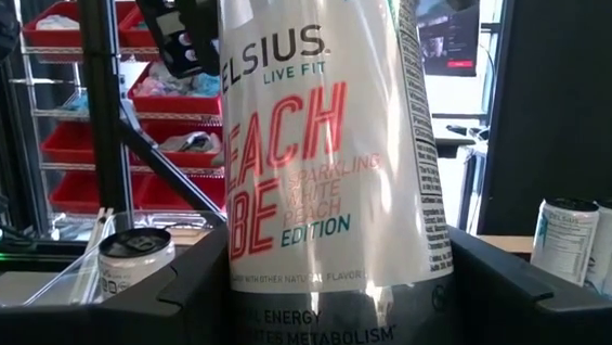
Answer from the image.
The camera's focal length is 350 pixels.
Q1. I'm trying to tell which is farther from the camera, pixel 602,179 or pixel 464,260. Return JSON.
A1. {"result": "pixel 602,179"}

Q2. Which is more close to camera, pixel 14,286 or pixel 349,16? Return JSON.
A2. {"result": "pixel 349,16"}

Q3. Please identify which of pixel 314,318 and pixel 76,142 is nearest the camera. Return JSON.
A3. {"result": "pixel 314,318"}

Q4. what is distance of pixel 203,344 to the camera
Report lengths in centimetres. Return JSON.
A4. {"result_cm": 7.1}

Q5. Roughly how far is pixel 76,142 from pixel 602,179 in the actual scene, in centimetres? Return JSON.
A5. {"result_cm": 248.4}

